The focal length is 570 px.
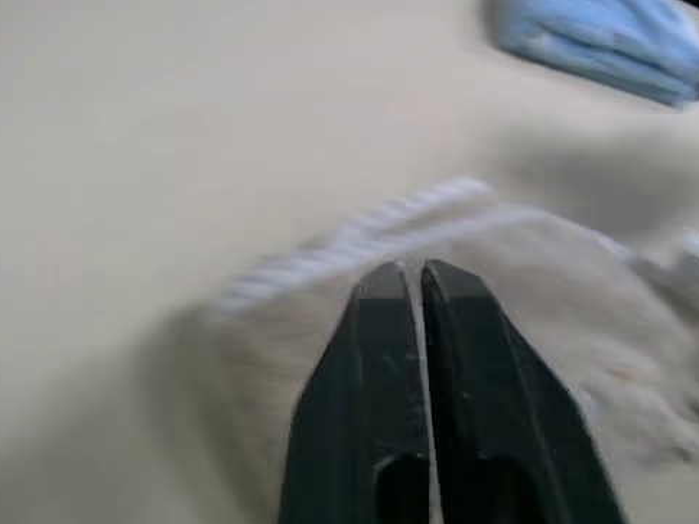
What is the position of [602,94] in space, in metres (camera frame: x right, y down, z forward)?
(0.191, -0.126, 0.418)

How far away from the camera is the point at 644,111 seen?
415 millimetres

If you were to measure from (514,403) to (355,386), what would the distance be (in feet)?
0.058

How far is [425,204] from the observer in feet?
0.834

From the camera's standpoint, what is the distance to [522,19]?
0.422m

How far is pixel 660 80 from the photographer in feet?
1.357

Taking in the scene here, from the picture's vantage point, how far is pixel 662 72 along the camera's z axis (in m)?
0.413

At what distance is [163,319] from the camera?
0.200 m

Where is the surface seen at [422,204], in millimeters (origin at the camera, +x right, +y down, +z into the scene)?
(33, -26, 254)

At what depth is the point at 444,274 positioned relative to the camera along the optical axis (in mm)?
85

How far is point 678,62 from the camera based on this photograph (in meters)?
0.406

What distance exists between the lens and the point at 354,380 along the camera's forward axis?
6.6cm

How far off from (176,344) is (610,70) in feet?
1.245

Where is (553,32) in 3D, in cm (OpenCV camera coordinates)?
(15.3, -17.2, 41.5)
